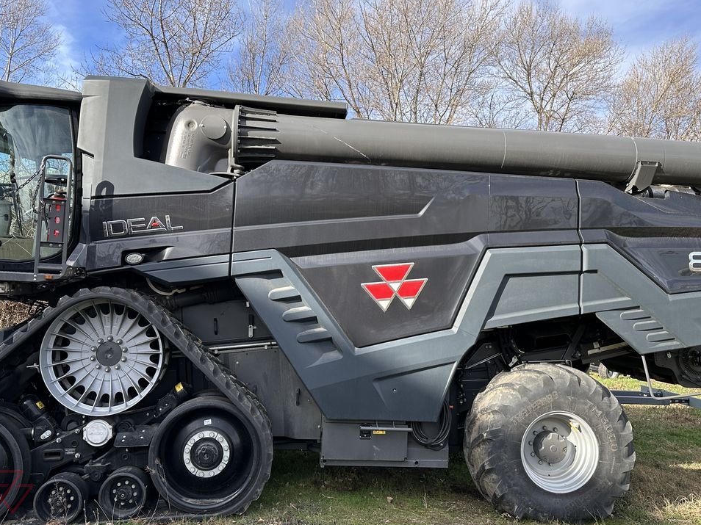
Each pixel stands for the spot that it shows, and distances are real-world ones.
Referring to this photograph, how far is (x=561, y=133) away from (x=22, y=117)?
14.3 feet

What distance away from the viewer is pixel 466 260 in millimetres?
4368

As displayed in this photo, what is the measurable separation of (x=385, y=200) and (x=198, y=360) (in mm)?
1828

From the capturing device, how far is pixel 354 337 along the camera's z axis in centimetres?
428

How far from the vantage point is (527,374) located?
4.44m

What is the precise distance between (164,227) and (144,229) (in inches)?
5.6

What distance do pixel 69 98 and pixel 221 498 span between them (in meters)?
3.20

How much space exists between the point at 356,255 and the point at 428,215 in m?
0.64

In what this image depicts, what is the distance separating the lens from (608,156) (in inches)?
191

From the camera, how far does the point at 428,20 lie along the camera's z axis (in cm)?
1946

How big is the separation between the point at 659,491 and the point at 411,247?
123 inches

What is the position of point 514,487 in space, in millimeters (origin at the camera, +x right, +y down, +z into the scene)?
(1239, 1694, 4281)

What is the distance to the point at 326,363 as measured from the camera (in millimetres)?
4205

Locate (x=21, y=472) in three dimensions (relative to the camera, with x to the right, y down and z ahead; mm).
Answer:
(-2283, 1459, 3898)

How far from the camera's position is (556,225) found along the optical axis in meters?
4.55

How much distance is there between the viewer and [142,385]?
13.7 feet

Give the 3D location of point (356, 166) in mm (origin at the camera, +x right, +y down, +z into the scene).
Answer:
(49, -748, 4353)

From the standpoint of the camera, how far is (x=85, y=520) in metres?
3.91
